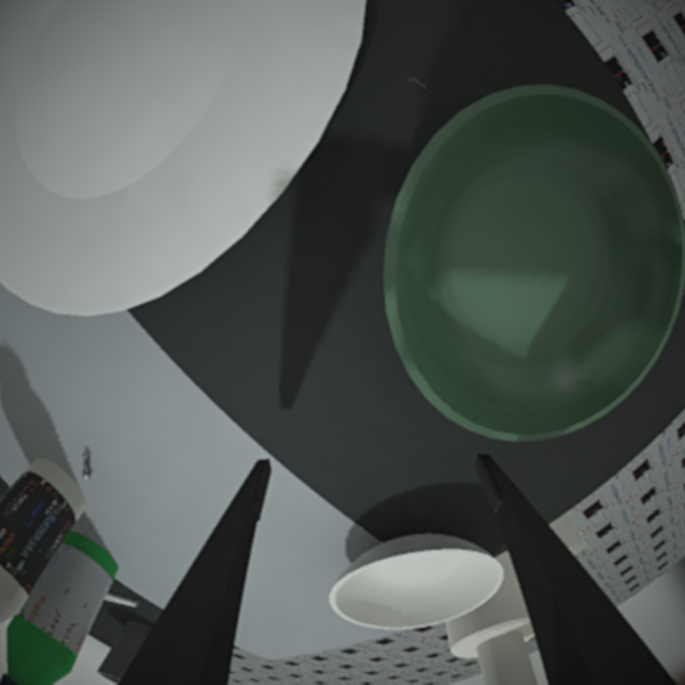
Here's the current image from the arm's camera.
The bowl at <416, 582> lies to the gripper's right.
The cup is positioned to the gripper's left.
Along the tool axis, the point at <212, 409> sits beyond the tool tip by 2cm.
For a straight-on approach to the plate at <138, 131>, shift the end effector 9cm left and 13cm up.
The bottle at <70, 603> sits 24cm from the gripper's fingertips.
